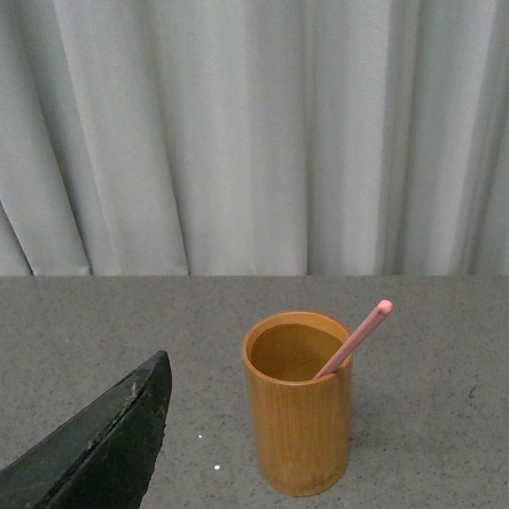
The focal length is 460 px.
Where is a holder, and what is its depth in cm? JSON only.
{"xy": [298, 401], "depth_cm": 31.7}
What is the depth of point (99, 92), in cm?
51.4
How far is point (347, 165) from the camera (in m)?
0.602
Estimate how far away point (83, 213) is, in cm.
63.0
